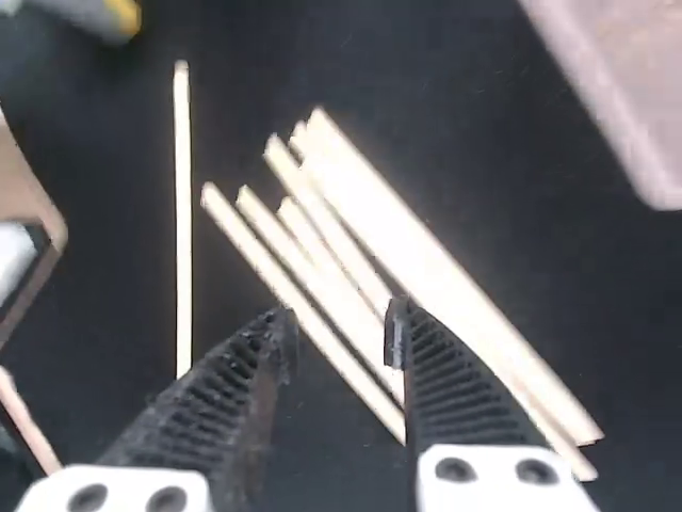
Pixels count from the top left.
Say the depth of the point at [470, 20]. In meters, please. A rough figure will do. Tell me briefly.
Along the camera's viewing axis, the point at [470, 20] is 0.21 meters out.
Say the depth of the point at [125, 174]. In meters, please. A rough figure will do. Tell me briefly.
Along the camera's viewing axis, the point at [125, 174] is 0.21 meters out.
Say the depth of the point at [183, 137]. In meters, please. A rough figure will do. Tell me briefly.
Along the camera's viewing axis, the point at [183, 137] is 0.21 meters out.
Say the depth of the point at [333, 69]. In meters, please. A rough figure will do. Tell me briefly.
Along the camera's viewing axis, the point at [333, 69] is 0.21 meters out.
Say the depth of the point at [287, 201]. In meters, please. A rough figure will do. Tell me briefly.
Along the camera's viewing axis, the point at [287, 201] is 0.21 meters out.
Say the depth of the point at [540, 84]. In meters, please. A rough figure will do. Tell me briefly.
Along the camera's viewing axis, the point at [540, 84] is 0.21 meters out.
